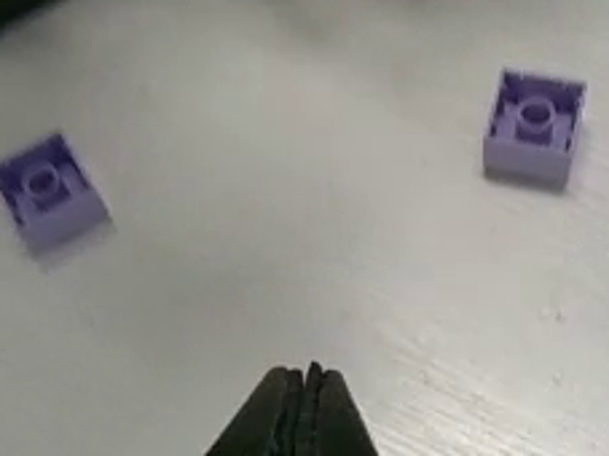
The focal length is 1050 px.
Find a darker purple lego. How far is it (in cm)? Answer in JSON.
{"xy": [537, 114], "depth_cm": 38.1}
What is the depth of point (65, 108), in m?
0.421
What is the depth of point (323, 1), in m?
0.431
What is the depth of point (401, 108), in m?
0.406
